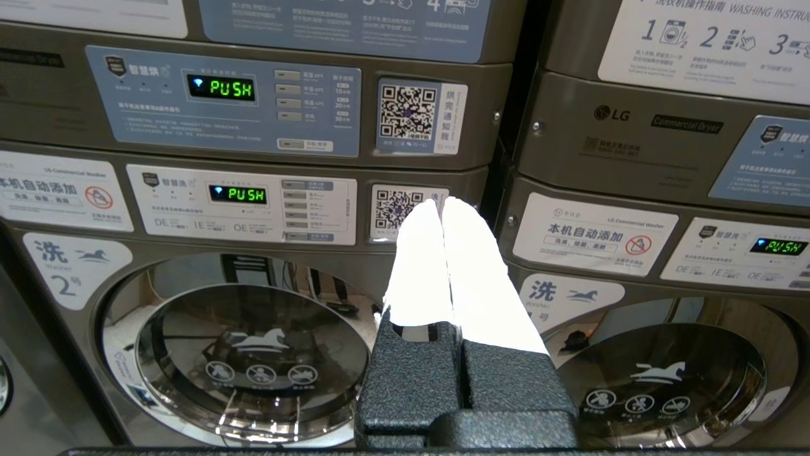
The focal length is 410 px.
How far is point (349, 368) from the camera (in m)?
0.777
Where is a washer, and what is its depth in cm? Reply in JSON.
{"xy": [662, 285], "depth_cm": 59.9}
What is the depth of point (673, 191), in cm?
50.9
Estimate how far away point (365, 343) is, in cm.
73.2
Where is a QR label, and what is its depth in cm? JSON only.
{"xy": [406, 102], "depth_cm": 47.3}
